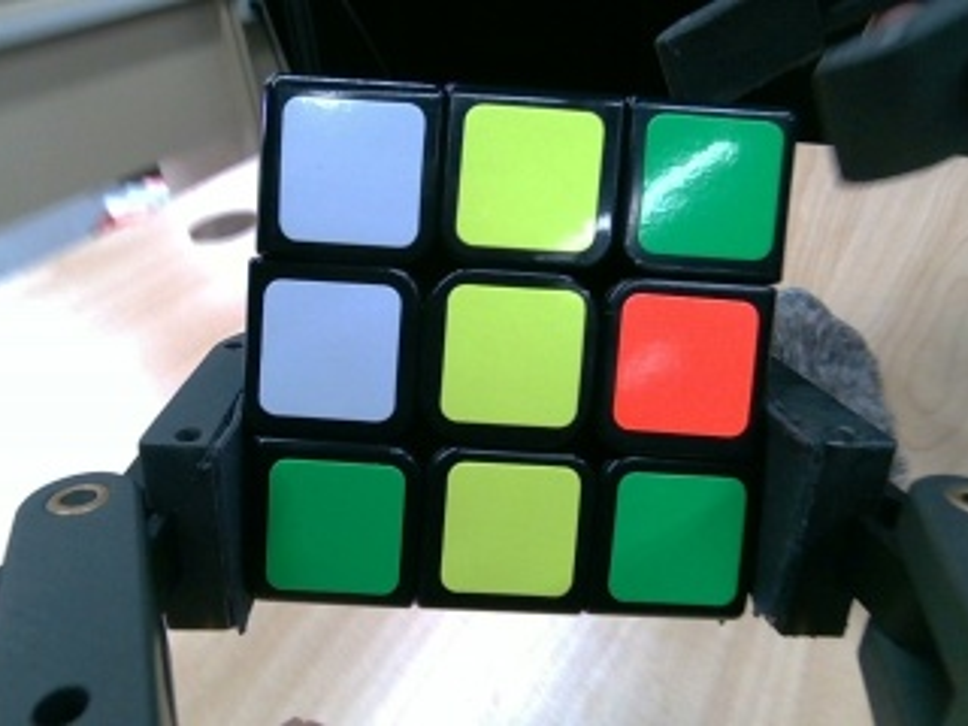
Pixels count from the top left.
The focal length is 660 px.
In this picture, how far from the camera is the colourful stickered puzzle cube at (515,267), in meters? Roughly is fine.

Approx. 0.08 meters.

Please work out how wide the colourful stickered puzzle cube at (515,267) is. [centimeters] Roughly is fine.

Approx. 6 centimeters.

